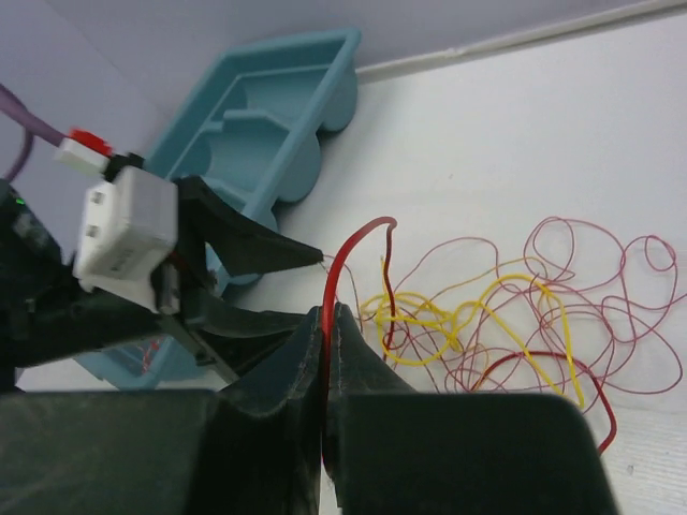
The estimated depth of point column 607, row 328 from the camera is 12.9 in.
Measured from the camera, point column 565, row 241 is 14.9 in away.
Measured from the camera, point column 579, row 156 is 16.3 in away.
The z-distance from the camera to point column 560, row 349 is 13.2 in.
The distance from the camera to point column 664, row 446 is 10.9 in.
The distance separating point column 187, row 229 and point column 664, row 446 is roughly 13.4 in.
